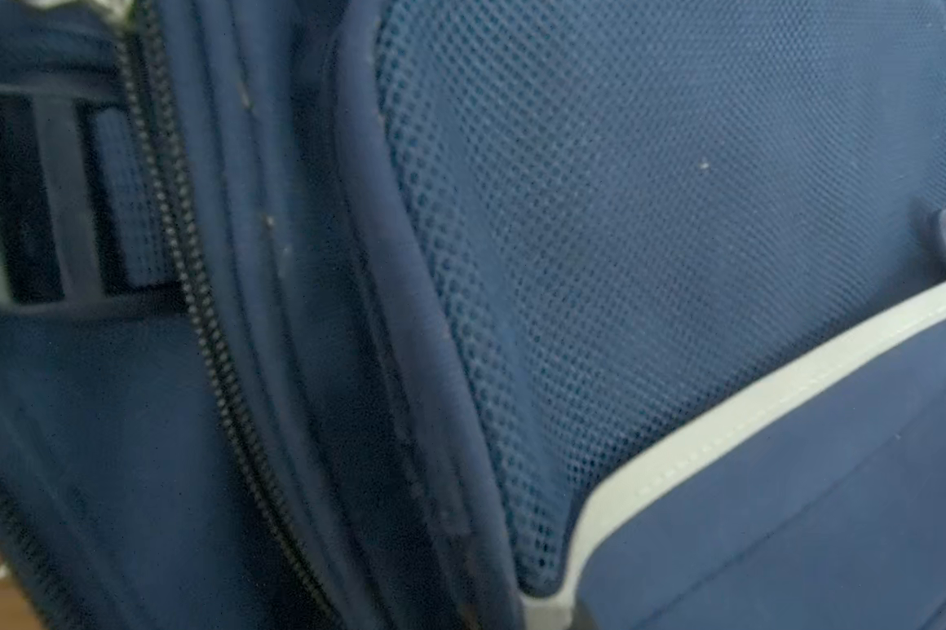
Compared with panning left, does panning the camera right carry more or less chance of the black zipper at (143, 51) blocking the middle of the view?
(A) less (B) more

A

Is 'go right' good advice for getting the gripper to the black zipper at (143, 51), judging by the camera view?
(A) yes (B) no

B

